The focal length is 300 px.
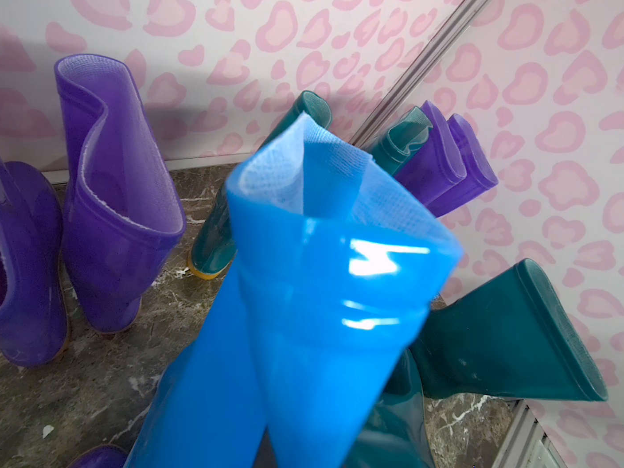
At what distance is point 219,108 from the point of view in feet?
1.671

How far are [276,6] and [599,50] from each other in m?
0.547

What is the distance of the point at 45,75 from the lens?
1.070 feet

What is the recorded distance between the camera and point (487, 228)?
2.347 ft

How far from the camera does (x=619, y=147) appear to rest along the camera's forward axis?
0.537 meters

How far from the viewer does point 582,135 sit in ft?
1.853

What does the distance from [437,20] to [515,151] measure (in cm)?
30.2

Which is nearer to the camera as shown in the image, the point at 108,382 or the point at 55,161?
the point at 108,382

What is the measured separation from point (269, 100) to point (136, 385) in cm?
47.8

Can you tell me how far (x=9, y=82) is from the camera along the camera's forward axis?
1.026 feet

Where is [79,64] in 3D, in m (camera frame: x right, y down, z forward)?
(-0.170, -0.116, 0.206)

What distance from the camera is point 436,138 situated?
479 mm

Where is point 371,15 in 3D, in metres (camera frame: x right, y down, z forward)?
(0.103, -0.358, 0.519)

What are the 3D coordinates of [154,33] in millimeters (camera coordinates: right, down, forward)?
(-196, -233, 356)

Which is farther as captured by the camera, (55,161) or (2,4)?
(55,161)

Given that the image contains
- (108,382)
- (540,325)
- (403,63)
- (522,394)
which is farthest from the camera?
(403,63)

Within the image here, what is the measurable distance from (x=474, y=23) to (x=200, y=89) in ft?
1.900

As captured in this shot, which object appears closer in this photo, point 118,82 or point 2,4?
point 118,82

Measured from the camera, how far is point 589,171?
0.571 meters

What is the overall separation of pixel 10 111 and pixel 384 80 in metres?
0.679

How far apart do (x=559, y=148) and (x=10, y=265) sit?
0.785 meters

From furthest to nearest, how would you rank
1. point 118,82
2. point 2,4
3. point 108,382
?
1. point 108,382
2. point 2,4
3. point 118,82

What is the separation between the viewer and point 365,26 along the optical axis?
533 mm
